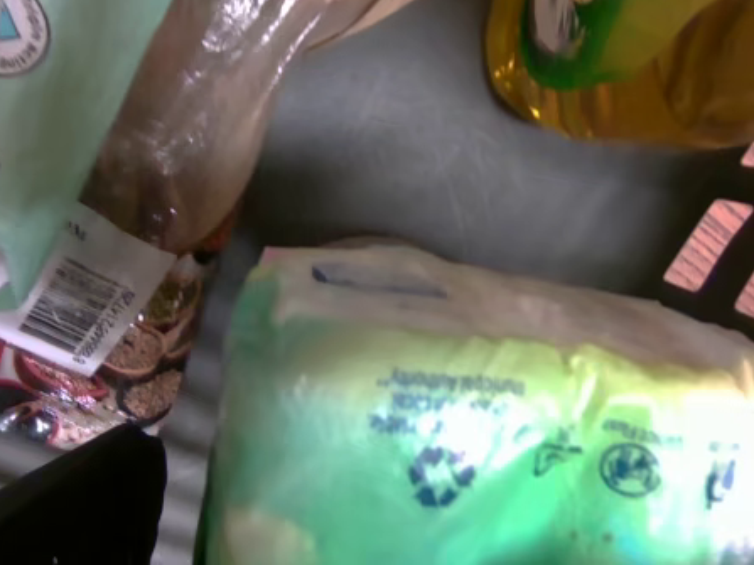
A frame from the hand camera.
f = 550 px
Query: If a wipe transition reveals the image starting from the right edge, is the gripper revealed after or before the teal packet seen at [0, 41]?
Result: before
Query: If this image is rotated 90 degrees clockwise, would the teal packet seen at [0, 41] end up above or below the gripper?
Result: above
